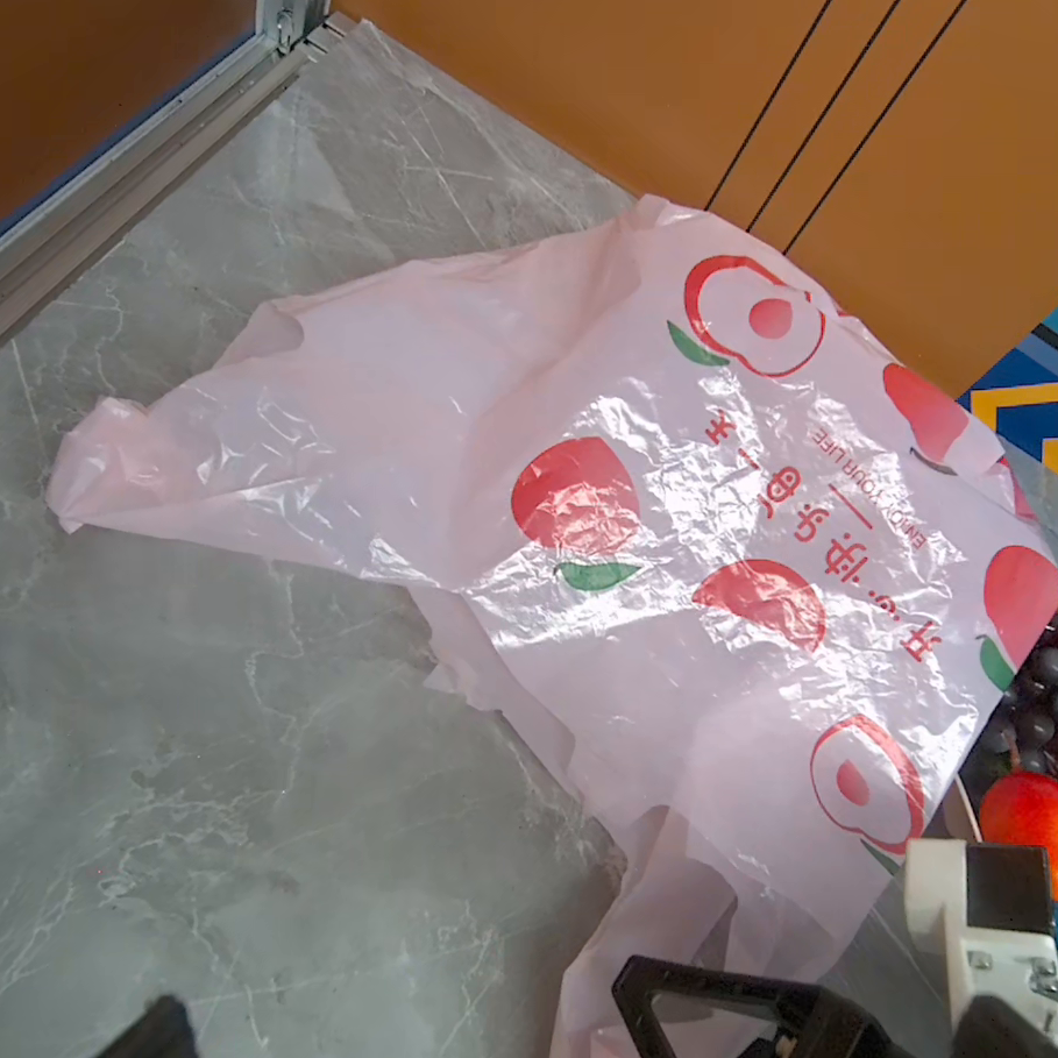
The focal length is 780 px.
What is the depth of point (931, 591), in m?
0.344
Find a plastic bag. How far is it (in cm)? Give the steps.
Location: (704, 532)
Opposite edges: (387, 271), (844, 946)
Span in pixels = √((844 - 387)² + (946 - 271)²) = 815 px
Actual span ≈ 33.7 cm
Distance = focal length × actual span / span in pixels = 780 × 33.7 / 815 = 32.3 cm
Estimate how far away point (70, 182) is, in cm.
42.6
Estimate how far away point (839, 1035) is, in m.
0.214
